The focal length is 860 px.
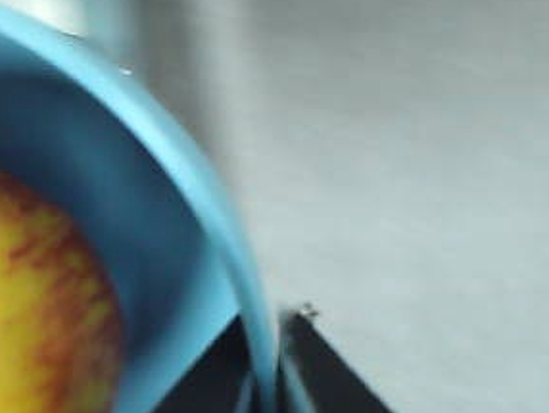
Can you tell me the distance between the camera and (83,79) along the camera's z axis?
4.03 inches

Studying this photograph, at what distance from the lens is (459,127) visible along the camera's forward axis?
0.282 m

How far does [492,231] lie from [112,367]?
6.77 inches

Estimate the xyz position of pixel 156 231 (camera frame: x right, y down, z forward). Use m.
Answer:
(-0.020, 0.004, 0.146)

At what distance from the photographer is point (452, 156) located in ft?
0.929

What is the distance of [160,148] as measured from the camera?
103 mm

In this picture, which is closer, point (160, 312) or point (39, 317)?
point (39, 317)

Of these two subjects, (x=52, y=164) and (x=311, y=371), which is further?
(x=52, y=164)

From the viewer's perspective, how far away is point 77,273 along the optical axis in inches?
5.30

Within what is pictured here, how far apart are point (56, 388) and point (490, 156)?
188 millimetres

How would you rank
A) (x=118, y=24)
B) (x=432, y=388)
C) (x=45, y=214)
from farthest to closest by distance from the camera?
1. (x=118, y=24)
2. (x=432, y=388)
3. (x=45, y=214)

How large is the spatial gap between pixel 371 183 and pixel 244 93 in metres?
0.057

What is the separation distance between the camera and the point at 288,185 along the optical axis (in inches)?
11.96

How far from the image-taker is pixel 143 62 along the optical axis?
0.322 metres

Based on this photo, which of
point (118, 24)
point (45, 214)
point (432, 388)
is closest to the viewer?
point (45, 214)

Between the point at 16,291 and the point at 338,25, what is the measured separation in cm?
19.5

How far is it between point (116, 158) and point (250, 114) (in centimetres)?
16.8

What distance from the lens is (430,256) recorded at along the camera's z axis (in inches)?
11.31

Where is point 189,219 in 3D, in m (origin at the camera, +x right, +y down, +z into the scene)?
(-0.014, 0.002, 0.141)

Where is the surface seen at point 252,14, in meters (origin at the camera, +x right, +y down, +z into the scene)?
(-0.008, -0.069, 0.306)

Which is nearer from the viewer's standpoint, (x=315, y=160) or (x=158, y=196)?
(x=158, y=196)

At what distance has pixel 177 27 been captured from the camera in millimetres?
317
